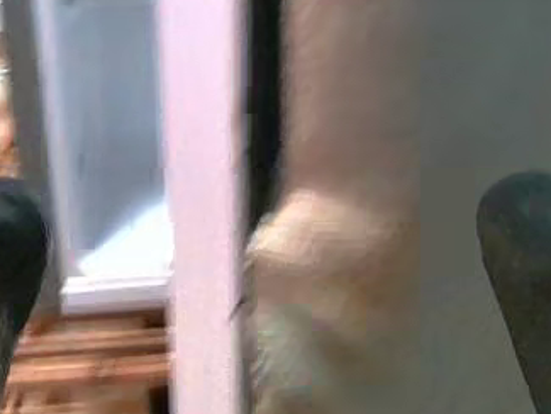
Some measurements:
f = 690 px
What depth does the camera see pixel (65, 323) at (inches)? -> I'd say 21 in.
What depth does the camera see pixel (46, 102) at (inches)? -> I'd say 18 in.
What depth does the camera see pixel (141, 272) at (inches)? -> I'd say 22 in.
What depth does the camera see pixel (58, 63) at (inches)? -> I'd say 18 in.
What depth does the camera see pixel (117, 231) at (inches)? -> I'd say 23 in.
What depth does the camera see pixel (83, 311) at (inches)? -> I'd say 21 in.
